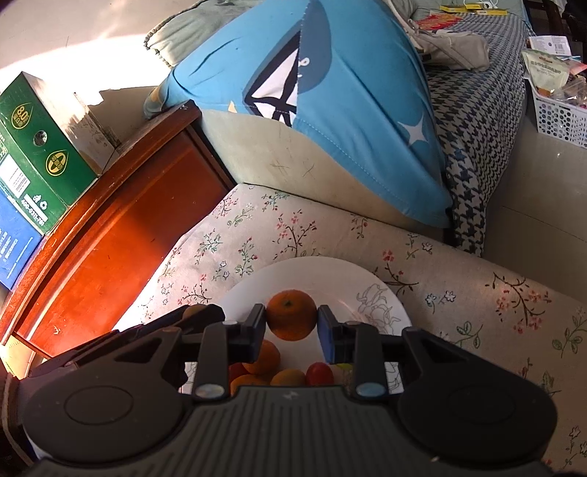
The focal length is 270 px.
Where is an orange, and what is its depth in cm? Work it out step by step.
Position in the image: (292, 315)
Edge pixels: (291, 290), (291, 341)
Apparent size = 341 - 290 = 51 px
Physical size ≈ 2.7 cm
Depth = focal length · physical size / apparent size = 270 · 2.7 / 51 = 14.3 cm
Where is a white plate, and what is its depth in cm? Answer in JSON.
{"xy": [355, 295], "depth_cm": 20.4}
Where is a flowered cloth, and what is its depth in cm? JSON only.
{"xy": [241, 240], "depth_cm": 33.2}
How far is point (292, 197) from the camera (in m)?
0.324
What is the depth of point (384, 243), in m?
0.226
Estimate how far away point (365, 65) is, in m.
0.137
